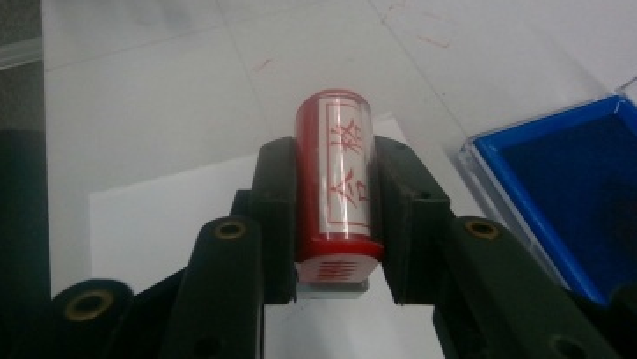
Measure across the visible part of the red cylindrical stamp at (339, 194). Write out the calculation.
True size ≈ 5.0 cm
Opposite edges: (339, 90), (339, 282)
Apparent size = 282 − 90 = 192 px
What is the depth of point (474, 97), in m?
0.21
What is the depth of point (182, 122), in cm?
19.6
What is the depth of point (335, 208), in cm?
8.5
